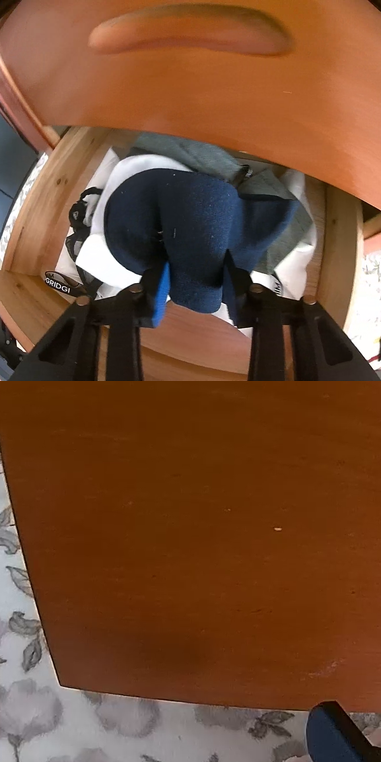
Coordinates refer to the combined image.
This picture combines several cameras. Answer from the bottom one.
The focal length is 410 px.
How far is the pulled-out drawer located at (276, 467) from the surface at (262, 562)? Answer: Best guess: 2.6 cm.
depth from camera for the pulled-out drawer located at (276, 467) Answer: I'd estimate 7.2 cm.
distance camera the surface at (39, 420) Answer: That's 6.5 cm.
Find the depth of the surface at (127, 708). Answer: Depth: 27.1 cm.
Depth ordering question: the surface at (15, 590) in front of the surface at (103, 594) relative to the camera? Answer: No.
Can you estimate how far the surface at (127, 708) is from the surface at (213, 594)? Answer: That's roughly 19.8 cm.
